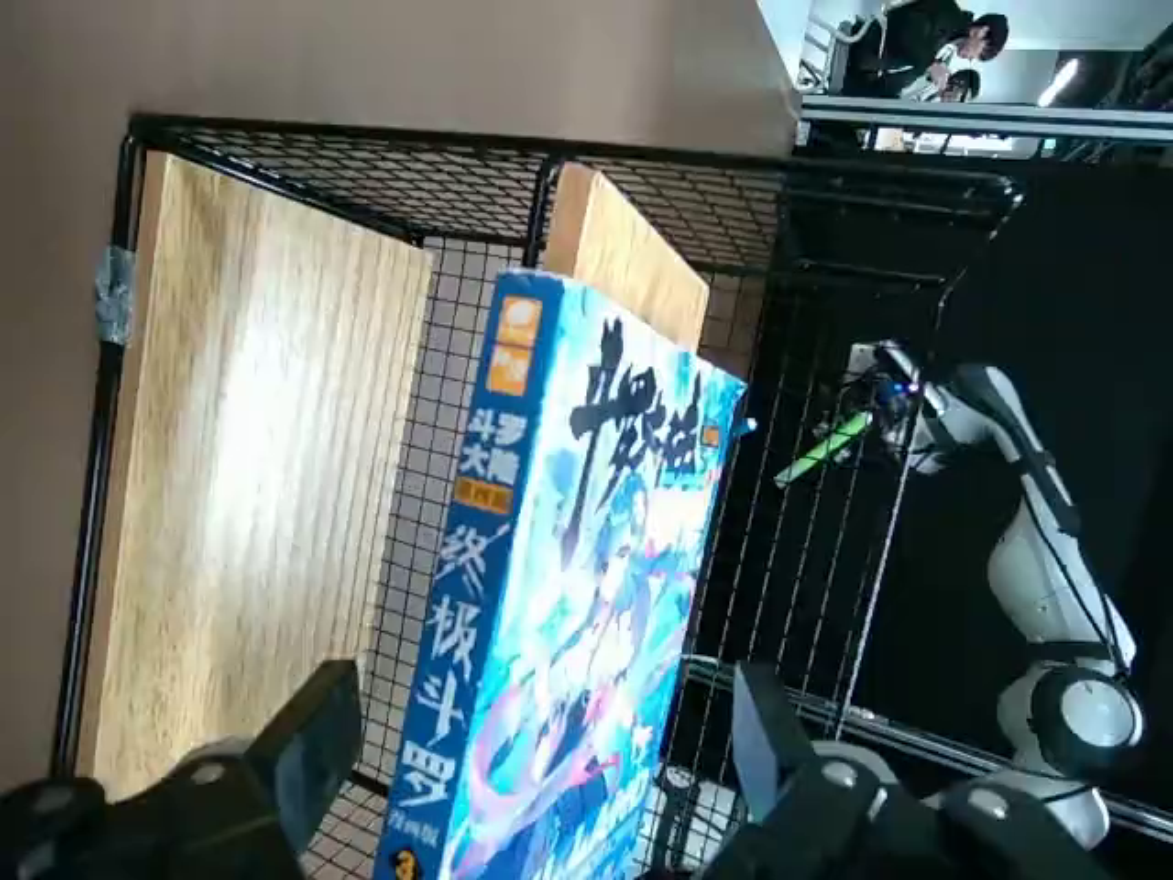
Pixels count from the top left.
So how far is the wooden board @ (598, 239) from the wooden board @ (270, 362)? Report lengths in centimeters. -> Looks like 15.7 cm.
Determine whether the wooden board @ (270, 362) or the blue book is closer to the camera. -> Looks like the blue book.
